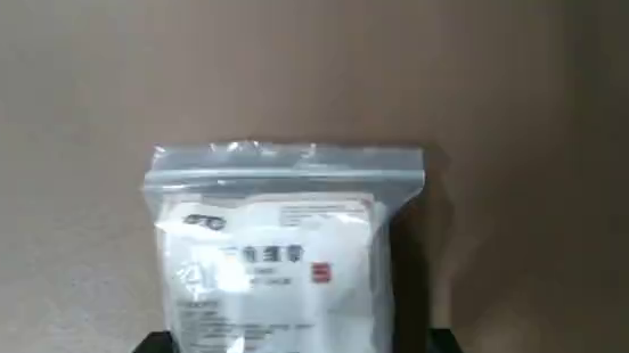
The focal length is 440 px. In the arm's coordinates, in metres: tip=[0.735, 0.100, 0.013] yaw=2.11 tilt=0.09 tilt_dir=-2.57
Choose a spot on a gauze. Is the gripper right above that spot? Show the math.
Gauze: pixel (277, 298)
Spot straight below the gripper: (304, 335)
Offset right in the image ≈ -0.006 m
Offset up in the image ≈ 0.021 m
Image right, in the arm's axes = (cos(yaw), sin(yaw)) = (cos(2.11), sin(2.11)) = (-0.513, 0.858)
Image up, in the arm's axes = (-sin(yaw), cos(yaw)) = (-0.858, -0.513)
Move = offset right × image right + offset up × image up = -0.006 × (-0.513, 0.858) + 0.021 × (-0.858, -0.513) = (-0.015, -0.016) m
New position = tip + move = (0.735, 0.100) + (-0.015, -0.016) = (0.720, 0.084) m
Distance to move = √((-0.015)² + (-0.016)²) = 0.022 m
Lined up (within 0.02 m)? 0.022 ≥ 0.02, so no
